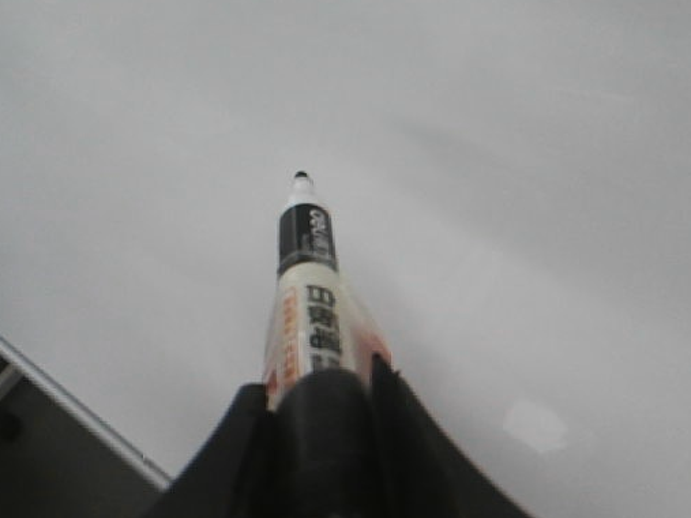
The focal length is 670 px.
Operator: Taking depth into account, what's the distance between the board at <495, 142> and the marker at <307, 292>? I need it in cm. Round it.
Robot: Roughly 14 centimetres.
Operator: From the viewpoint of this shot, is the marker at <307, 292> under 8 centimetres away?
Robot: Nope.
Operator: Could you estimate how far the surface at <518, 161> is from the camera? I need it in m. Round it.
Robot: Roughly 0.26 metres.
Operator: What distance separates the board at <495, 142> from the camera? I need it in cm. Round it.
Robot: Roughly 26 centimetres.
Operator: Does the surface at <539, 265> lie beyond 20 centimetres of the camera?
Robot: Yep.
